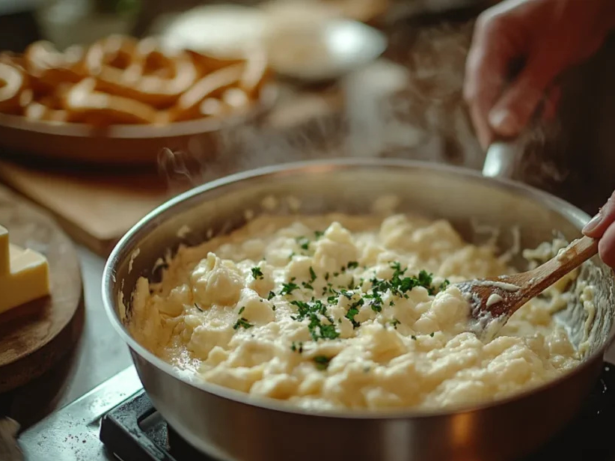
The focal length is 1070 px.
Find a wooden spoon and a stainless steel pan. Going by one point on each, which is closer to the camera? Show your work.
Wooden spoon: at (521, 285), depth ≈ 61.9 cm
Stainless steel pan: at (359, 430), depth ≈ 49.1 cm
Comparison: 49.1 < 61.9
Closer: stainless steel pan
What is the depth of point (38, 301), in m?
0.69
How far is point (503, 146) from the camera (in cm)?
72.0
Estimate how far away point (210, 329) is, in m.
0.60
